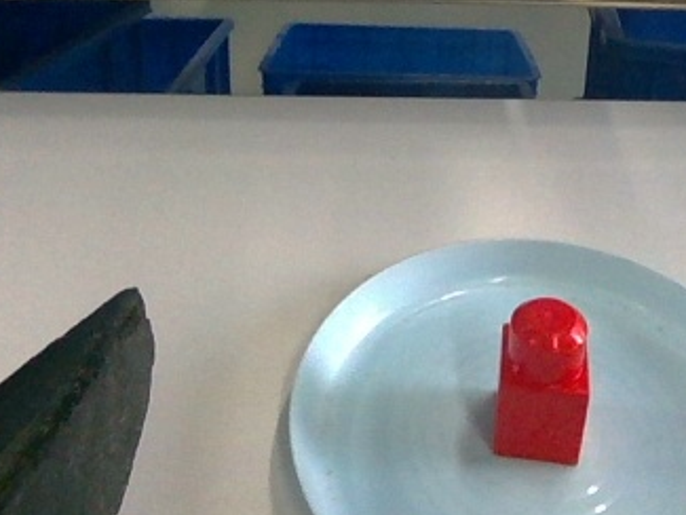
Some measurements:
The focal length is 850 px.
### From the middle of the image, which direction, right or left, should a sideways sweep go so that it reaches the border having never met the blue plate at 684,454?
left

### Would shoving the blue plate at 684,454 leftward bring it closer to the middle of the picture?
yes

